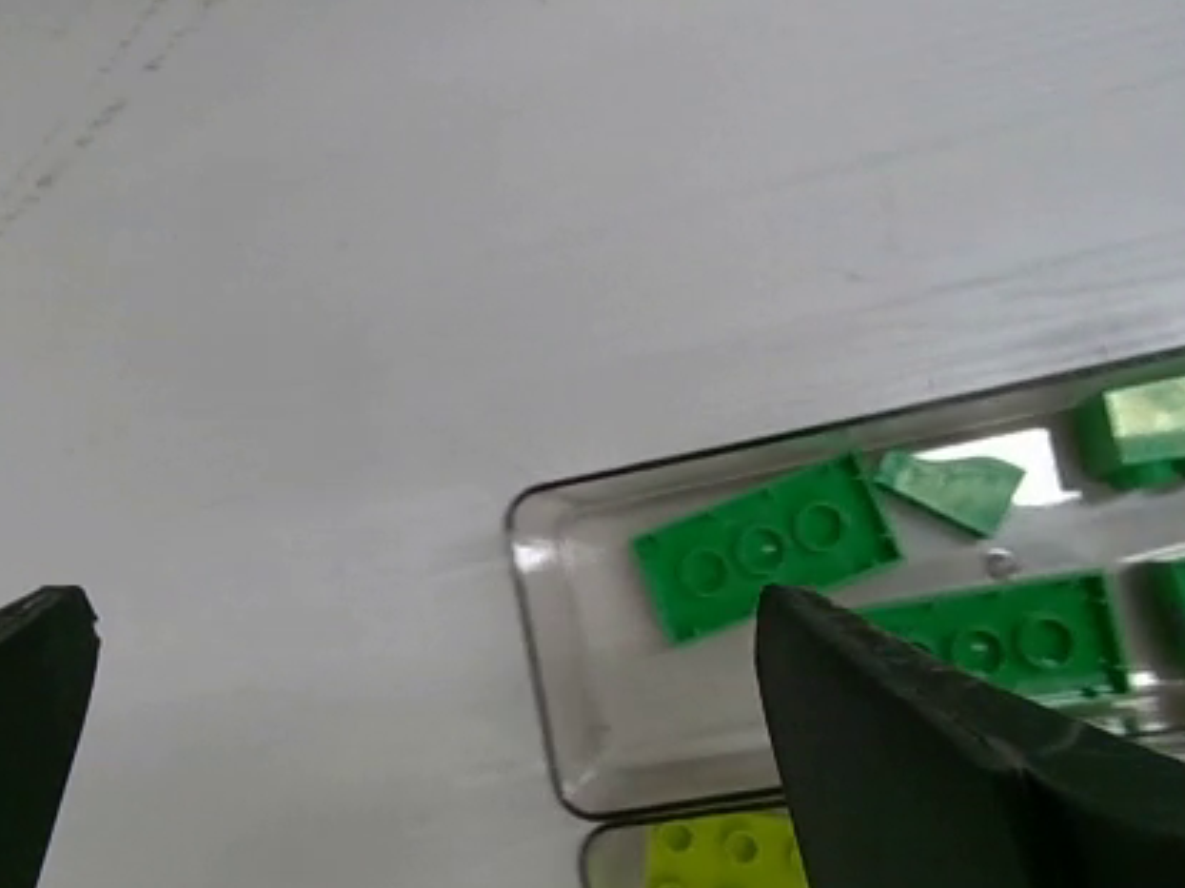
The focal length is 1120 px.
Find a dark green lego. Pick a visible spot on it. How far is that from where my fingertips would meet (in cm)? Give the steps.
Where the fingertips would meet: at (415, 608), depth ≈ 14.9 cm
Dark green lego: at (803, 529), depth ≈ 28.9 cm
Ahead = object depth - fingertip depth = 28.9 - 14.9 = 14.0 cm
Right of the fingertips ≈ 9.5 cm
Down from the fingertips ≈ -0.5 cm
Straight-line distance = √(ahead² + right² + down²) = √(14.0² + 9.5² + (-0.5)²) = 16.9 cm
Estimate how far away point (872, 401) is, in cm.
29.5
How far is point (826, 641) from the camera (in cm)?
12.2
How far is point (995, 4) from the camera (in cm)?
29.4
